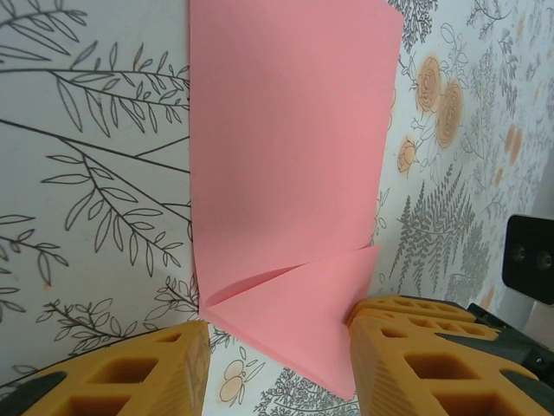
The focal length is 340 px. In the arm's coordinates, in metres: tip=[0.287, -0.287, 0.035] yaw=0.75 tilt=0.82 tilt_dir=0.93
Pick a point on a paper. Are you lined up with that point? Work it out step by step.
Paper: pixel (293, 75)
Where the gripper would land, going straight down: (224, 301)
Gap right in the image ≈ 0.031 m
Gap up in the image ≈ 0.068 m
Image right, in the arm's axes = (cos(yaw), sin(yaw)) = (cos(0.75), sin(0.75)) = (0.732, 0.682)
Image up, in the arm's axes = (-sin(yaw), cos(yaw)) = (-0.682, 0.732)
Move = gap right * image right + gap up * image up = 0.031 * (0.732, 0.682) + 0.068 * (-0.682, 0.732) = (-0.024, 0.071) m
Goal = tip + move = (0.287, -0.287) + (-0.024, 0.071) = (0.263, -0.216) m
Length of the move = sqrt((-0.024)^2 + 0.071^2) = 0.075 m
Lined up (within 0.02 m)? 0.075 >= 0.02, so no
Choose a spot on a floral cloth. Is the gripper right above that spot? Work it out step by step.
Floral cloth: pixel (97, 230)
Where the gripper would land, going straight down: (224, 301)
Gap right in the image ≈ -0.034 m
Gap up in the image ≈ 0.034 m
Image right, in the arm's axes = (cos(yaw), sin(yaw)) = (cos(0.75), sin(0.75)) = (0.732, 0.682)
Image up, in the arm's axes = (-sin(yaw), cos(yaw)) = (-0.682, 0.732)
Move = gap right * image right + gap up * image up = -0.034 * (0.732, 0.682) + 0.034 * (-0.682, 0.732) = (-0.048, 0.002) m
Goal = tip + move = (0.287, -0.287) + (-0.048, 0.002) = (0.239, -0.285) m
Length of the move = sqrt((-0.048)^2 + 0.002^2) = 0.048 m
Lined up (within 0.02 m)? 0.048 >= 0.02, so no
